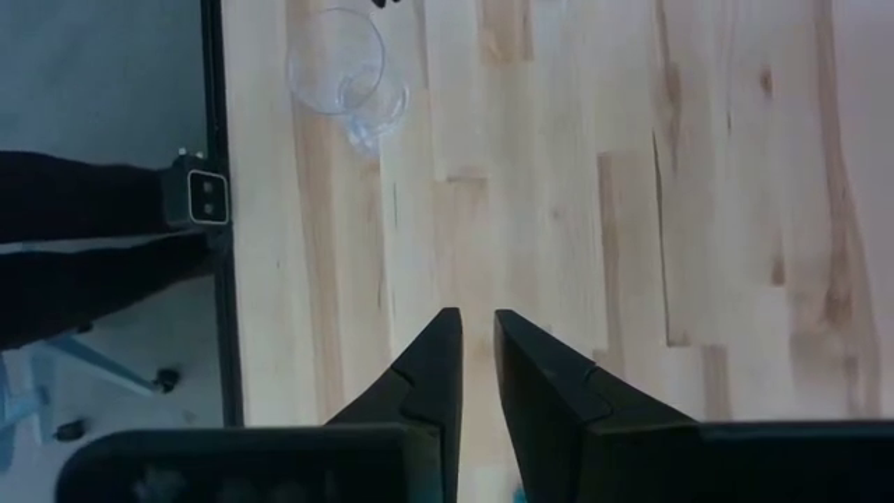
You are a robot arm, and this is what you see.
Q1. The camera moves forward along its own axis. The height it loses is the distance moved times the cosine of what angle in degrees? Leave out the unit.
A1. 8

